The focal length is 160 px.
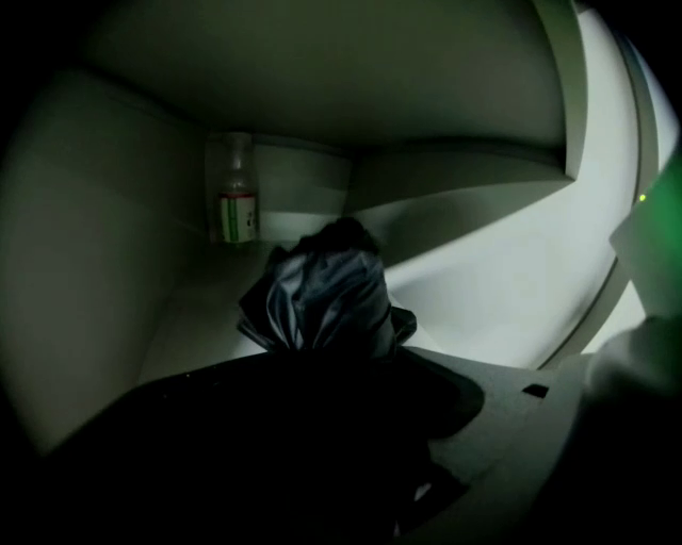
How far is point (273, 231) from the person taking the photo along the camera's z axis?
30.6 centimetres

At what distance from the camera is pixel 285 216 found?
0.994 feet

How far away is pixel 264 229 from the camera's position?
0.299m

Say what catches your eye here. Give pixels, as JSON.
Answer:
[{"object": "open locker", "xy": [118, 265]}, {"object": "folded dark umbrella", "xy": [319, 298]}, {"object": "small bottle", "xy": [236, 202]}]
